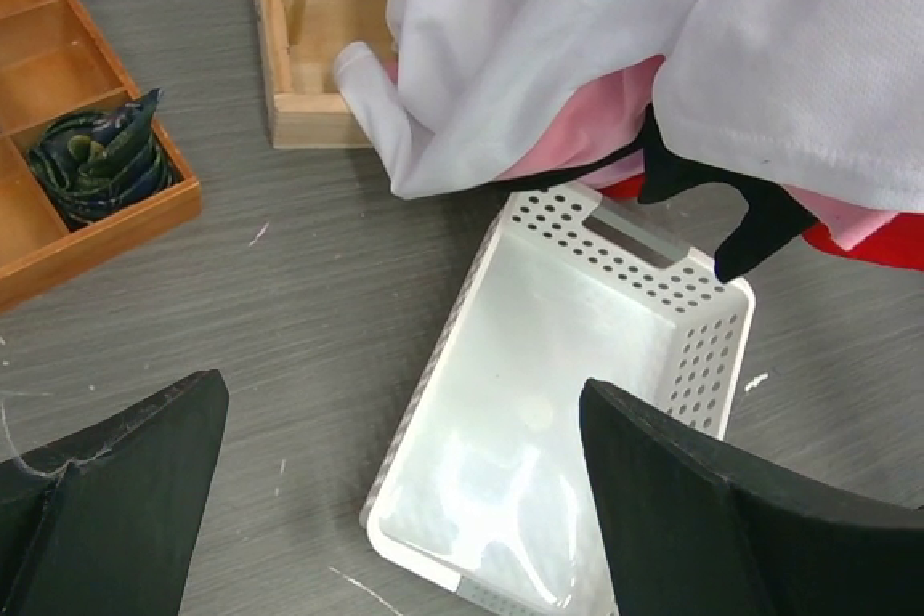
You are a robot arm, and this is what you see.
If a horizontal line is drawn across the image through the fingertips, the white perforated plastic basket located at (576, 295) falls above it.
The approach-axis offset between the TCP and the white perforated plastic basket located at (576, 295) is 269 mm.
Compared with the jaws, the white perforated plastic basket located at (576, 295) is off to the right.
